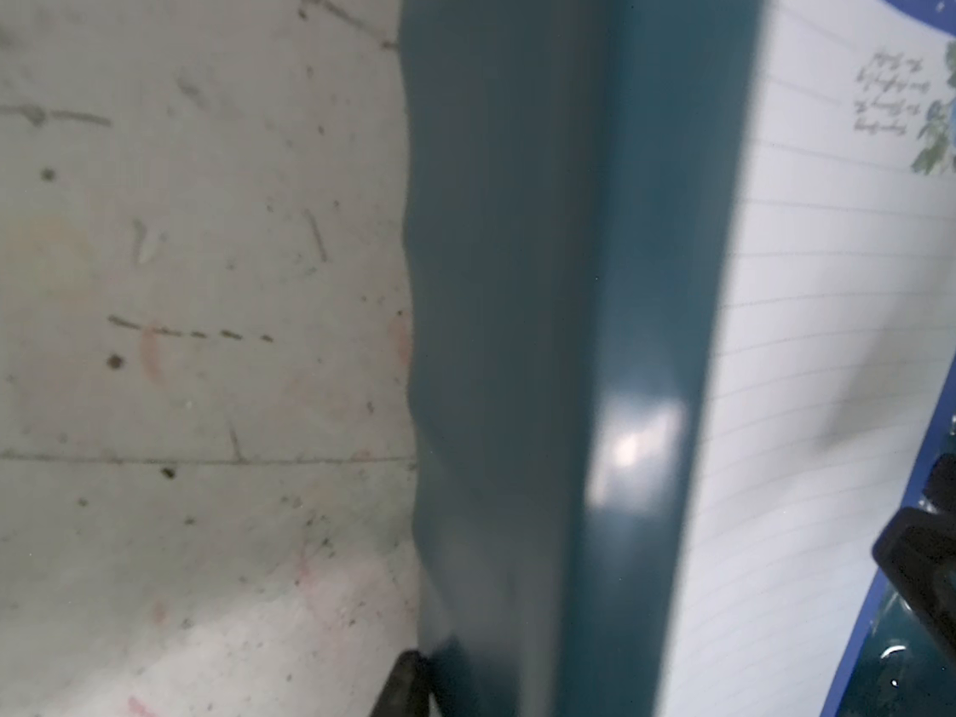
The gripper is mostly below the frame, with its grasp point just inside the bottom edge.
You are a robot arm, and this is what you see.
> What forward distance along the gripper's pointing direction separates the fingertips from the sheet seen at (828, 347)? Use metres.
Something like 0.050 m.
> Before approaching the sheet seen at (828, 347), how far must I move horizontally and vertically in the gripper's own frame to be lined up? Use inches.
To line the gripper up with the sheet seen at (828, 347) in its own frame, it should move 2.9 in right and 1.3 in up.
